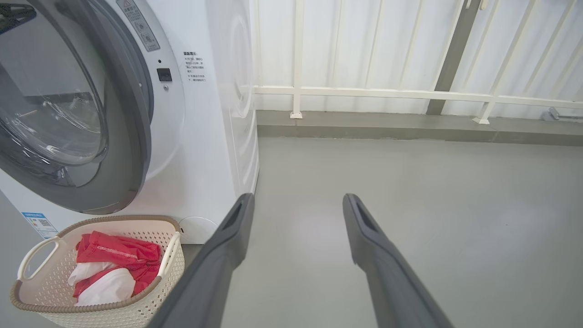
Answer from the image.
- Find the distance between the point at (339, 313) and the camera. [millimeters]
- 517 mm
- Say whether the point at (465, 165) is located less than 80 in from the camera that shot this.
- yes
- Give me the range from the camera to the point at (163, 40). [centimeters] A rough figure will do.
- 36 cm
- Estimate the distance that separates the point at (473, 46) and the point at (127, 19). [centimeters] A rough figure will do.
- 174 cm
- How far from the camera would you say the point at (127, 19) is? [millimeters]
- 351 mm
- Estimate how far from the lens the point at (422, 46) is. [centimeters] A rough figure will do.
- 129 cm
